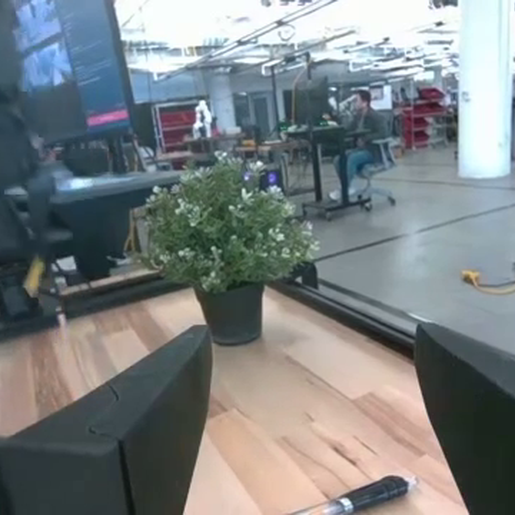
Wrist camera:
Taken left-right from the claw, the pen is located 7.4 cm to the right.
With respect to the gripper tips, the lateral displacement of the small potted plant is 5.1 cm to the left.
